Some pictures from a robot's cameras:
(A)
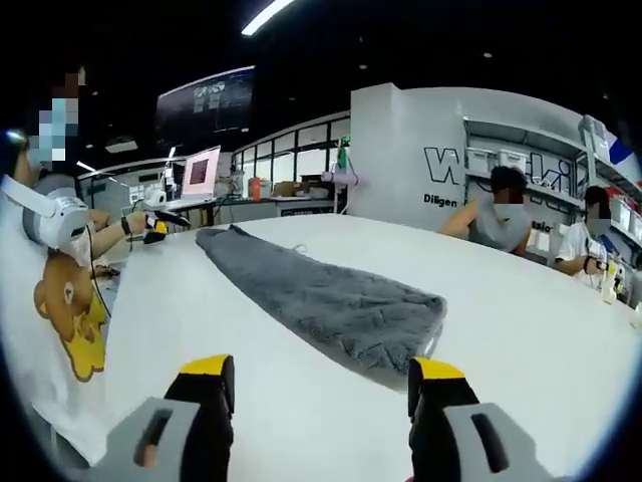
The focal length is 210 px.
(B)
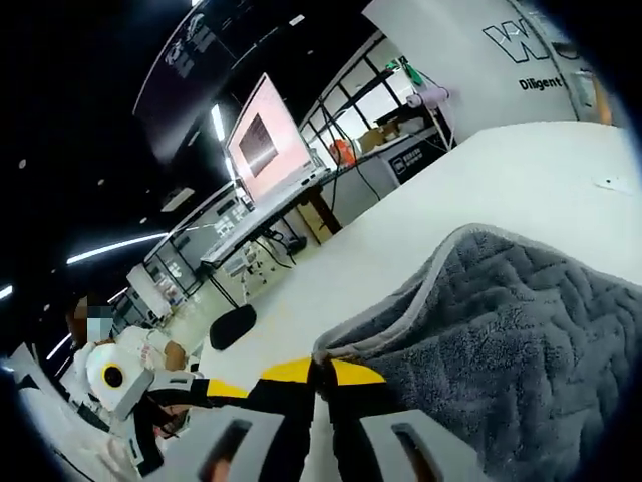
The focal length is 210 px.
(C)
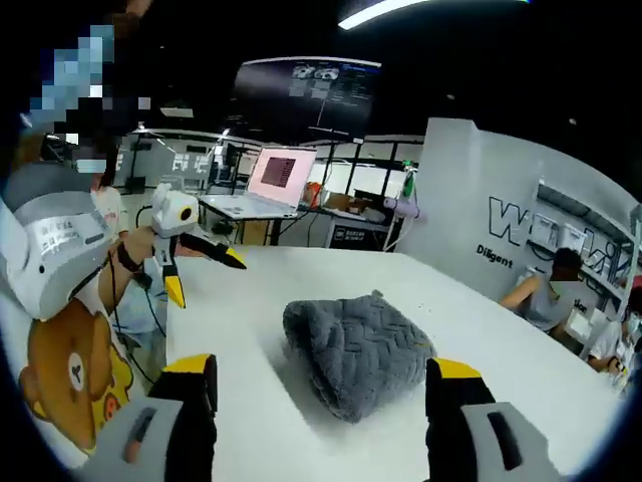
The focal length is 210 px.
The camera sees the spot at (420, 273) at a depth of 941 mm.
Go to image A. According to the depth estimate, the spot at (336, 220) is 1158 mm from the camera.
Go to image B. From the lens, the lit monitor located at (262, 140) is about 461 mm away.
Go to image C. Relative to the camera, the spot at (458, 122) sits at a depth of 2160 mm.
